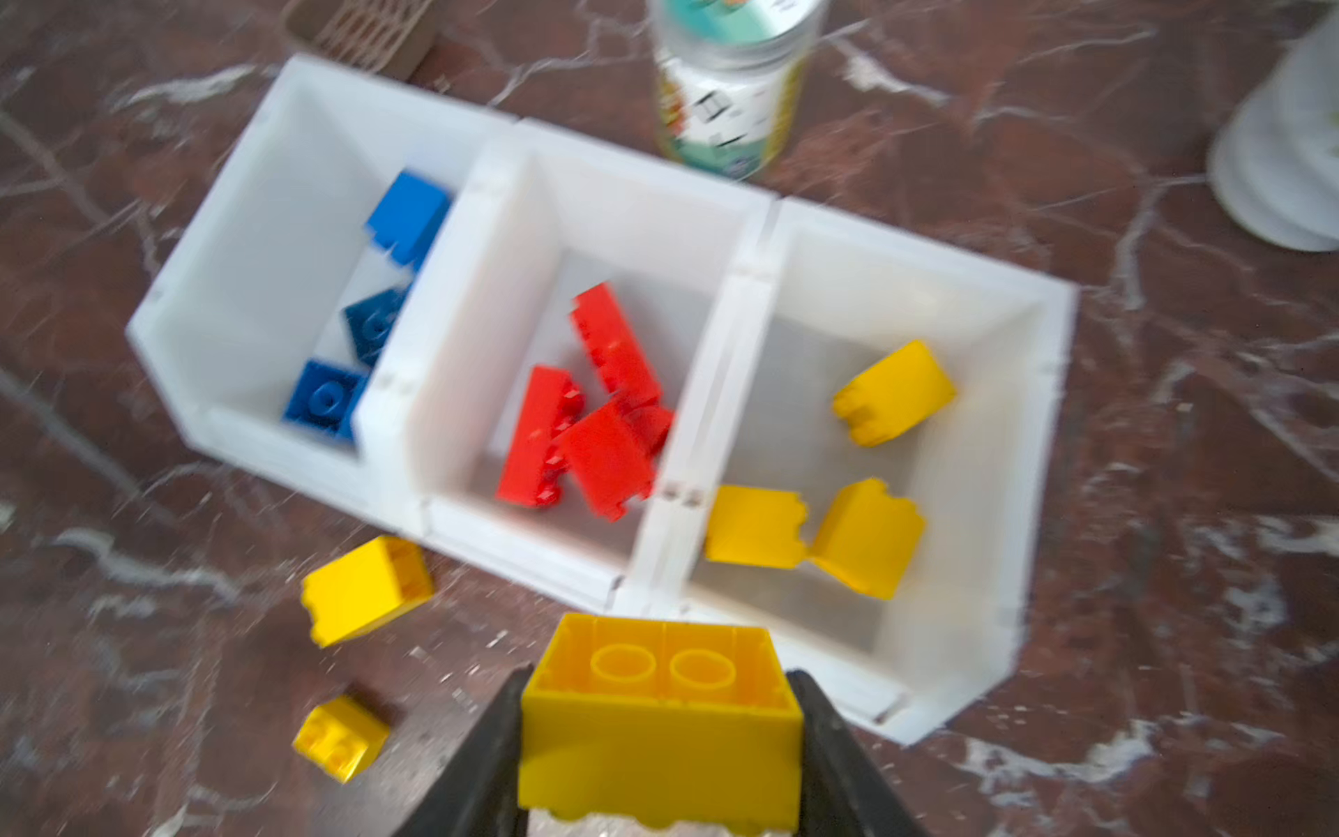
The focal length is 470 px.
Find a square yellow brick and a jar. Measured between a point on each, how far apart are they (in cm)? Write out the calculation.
Square yellow brick: at (369, 585), depth ≈ 21.9 cm
Jar: at (732, 47), depth ≈ 21.0 cm
Gap across the image ≈ 28.1 cm
Depth gap = 21.9 - 21.0 = 0.9 cm
Straight-line distance = √(gap across the image² + depth gap²) = √(28.1² + 0.9²) = 28.1 cm
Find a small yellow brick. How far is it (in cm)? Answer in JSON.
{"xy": [755, 521], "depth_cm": 21.3}
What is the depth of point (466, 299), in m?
0.198
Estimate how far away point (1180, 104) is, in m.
0.292
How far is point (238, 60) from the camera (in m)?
0.333
